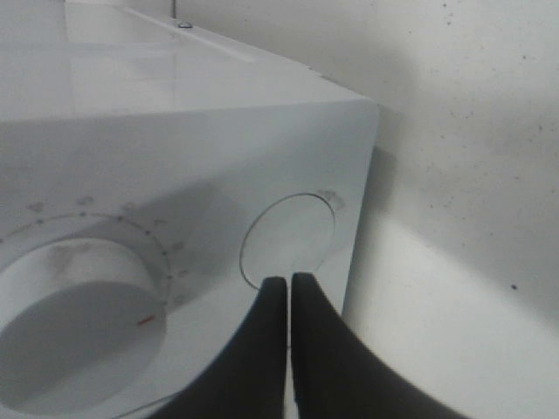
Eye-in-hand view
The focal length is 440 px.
[request] I want to know how far the round door button @ x=288, y=234 is from the camera. Answer in inches. Digits only.
[reply] 5.0
[request] I want to know how far the spot at x=114, y=286 is from the camera. Answer in inches. Digits only.
[reply] 3.6
[request] I want to know how far the spot at x=183, y=248 is from the camera. Answer in inches. Digits only.
[reply] 4.4
